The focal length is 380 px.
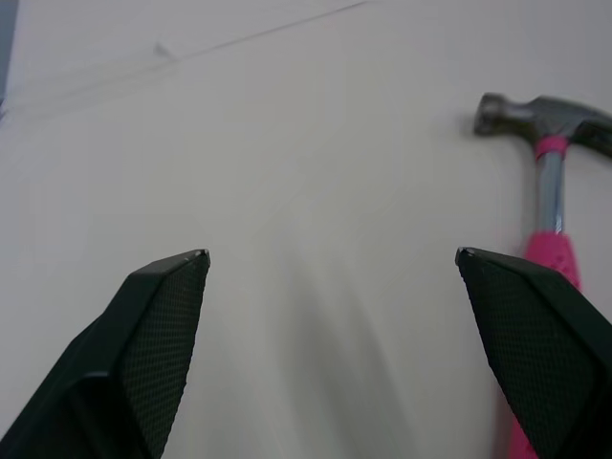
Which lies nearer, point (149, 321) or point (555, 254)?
point (149, 321)

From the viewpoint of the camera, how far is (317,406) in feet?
0.466

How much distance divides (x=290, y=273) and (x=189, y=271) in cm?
8.8

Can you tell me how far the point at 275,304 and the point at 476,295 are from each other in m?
0.094

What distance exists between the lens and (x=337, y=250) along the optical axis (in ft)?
0.575

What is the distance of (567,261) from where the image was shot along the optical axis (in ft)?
0.479

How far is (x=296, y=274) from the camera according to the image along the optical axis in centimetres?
17.2

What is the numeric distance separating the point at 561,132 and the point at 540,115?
1.3 cm

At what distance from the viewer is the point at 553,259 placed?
149mm

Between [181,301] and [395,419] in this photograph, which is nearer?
[181,301]

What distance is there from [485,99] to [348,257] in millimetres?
110

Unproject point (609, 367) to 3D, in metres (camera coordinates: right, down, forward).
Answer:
(0.045, 0.020, 0.054)

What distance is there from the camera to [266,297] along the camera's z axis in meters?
0.168

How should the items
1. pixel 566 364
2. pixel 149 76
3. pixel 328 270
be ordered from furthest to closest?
pixel 149 76 > pixel 328 270 > pixel 566 364

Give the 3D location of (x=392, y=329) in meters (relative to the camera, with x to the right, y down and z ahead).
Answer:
(0.036, 0.040, 0.152)

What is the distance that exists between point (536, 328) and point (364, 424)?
0.089 metres

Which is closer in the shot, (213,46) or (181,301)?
(181,301)

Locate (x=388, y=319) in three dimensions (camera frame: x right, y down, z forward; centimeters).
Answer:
(3.5, 3.7, 15.4)

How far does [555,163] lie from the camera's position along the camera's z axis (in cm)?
17.4

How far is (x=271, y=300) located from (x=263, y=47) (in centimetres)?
19.2

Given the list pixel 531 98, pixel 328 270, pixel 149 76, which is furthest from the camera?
pixel 149 76

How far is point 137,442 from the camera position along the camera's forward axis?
6.2 cm

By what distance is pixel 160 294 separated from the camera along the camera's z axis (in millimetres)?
70
